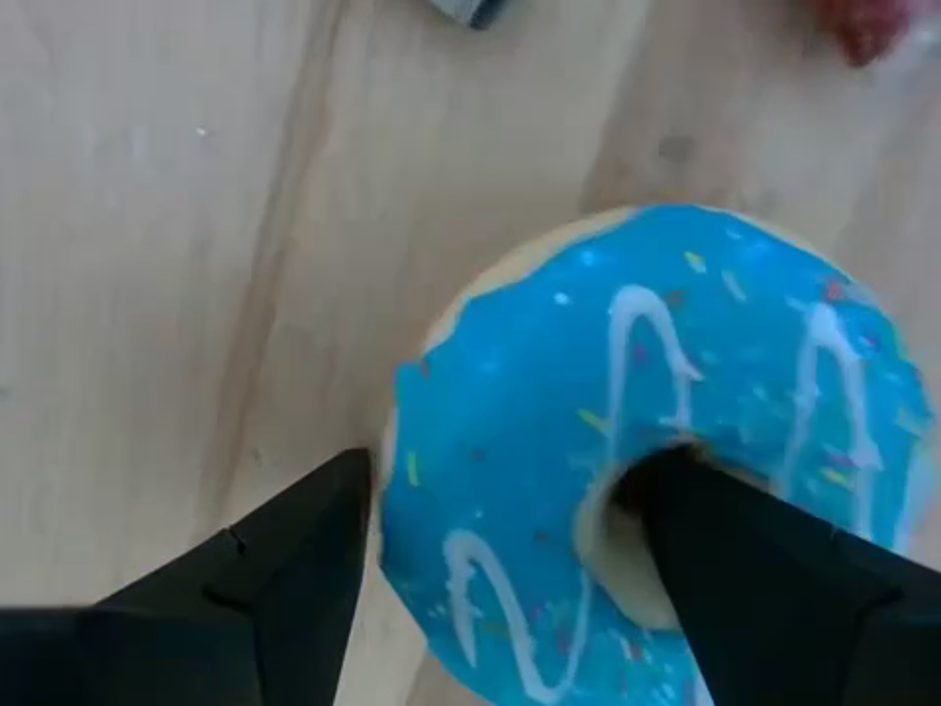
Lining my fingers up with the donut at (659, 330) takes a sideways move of 2 centimetres right.
